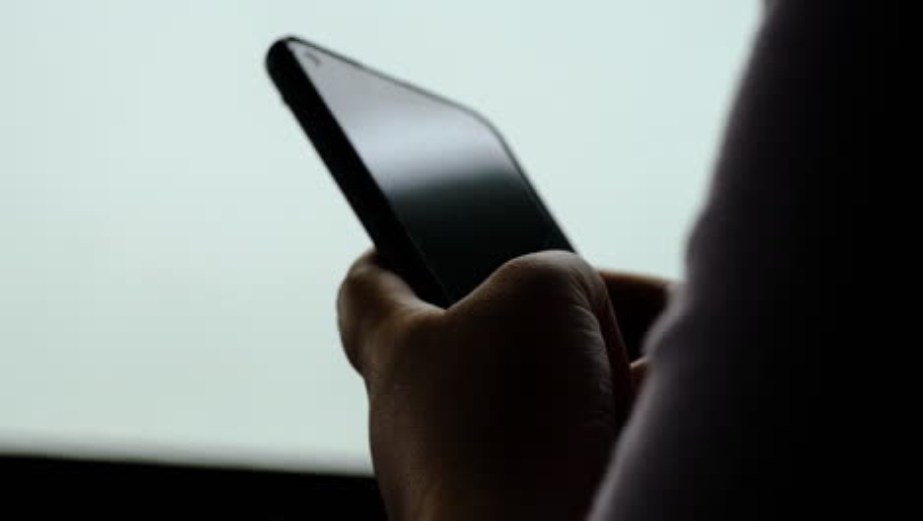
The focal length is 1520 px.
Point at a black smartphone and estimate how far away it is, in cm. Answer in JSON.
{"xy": [417, 172], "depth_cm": 48.6}
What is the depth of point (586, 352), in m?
0.356
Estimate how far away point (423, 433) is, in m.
0.368
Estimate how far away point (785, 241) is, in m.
0.246
